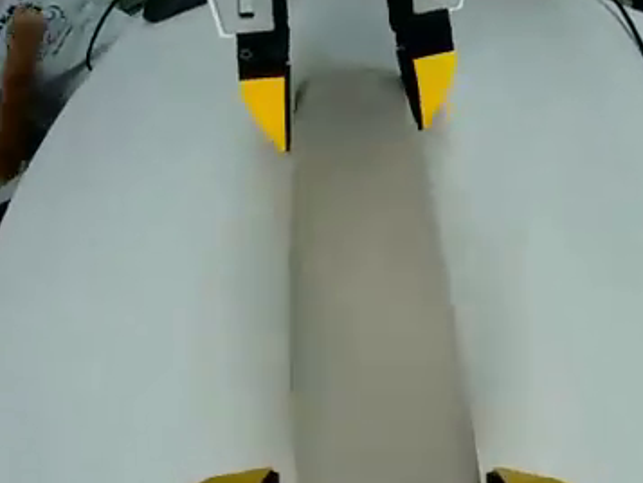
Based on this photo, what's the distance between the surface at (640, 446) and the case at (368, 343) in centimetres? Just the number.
12.7

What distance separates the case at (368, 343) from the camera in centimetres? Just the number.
10.9

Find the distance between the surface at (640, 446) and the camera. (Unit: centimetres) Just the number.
9.8

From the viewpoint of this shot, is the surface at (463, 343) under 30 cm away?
Yes

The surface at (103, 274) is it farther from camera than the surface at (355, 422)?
Yes

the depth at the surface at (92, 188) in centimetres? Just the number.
23.0

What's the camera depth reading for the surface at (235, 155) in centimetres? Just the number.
21.3

